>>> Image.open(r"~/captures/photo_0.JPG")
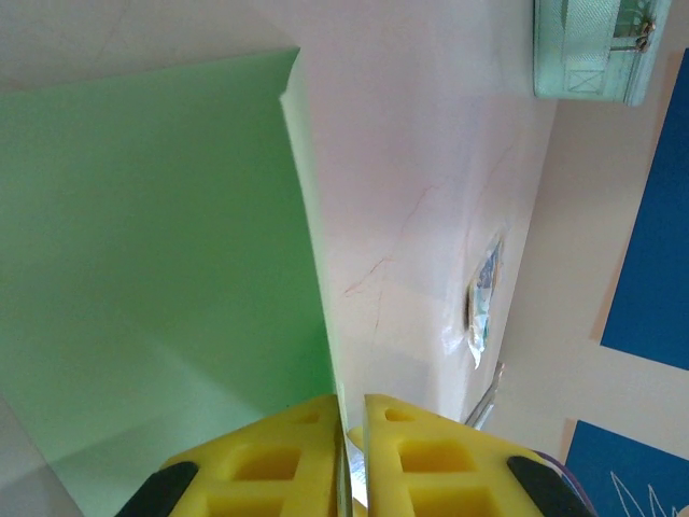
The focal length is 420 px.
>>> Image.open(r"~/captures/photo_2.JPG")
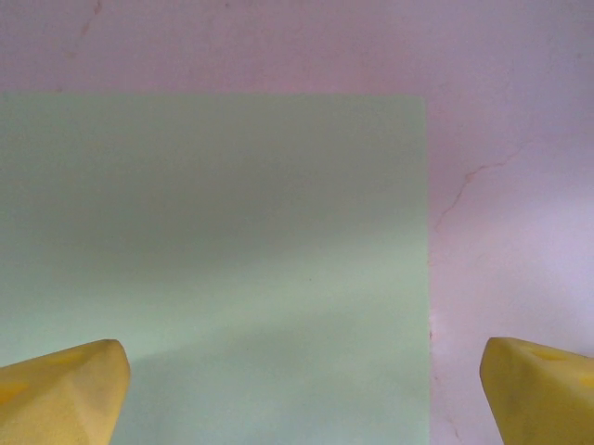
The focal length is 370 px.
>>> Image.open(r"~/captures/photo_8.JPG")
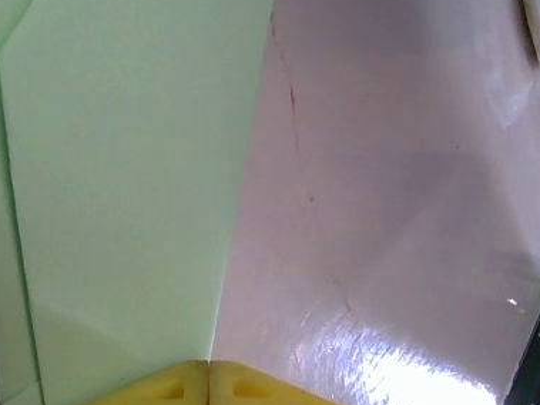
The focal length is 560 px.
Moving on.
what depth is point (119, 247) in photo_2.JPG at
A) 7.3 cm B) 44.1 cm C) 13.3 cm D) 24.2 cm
C)

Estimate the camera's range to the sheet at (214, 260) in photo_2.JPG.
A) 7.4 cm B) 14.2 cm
B)

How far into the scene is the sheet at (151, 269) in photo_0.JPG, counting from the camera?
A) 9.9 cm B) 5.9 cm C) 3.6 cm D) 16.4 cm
A)

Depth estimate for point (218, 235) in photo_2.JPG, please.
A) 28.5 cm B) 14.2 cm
B)

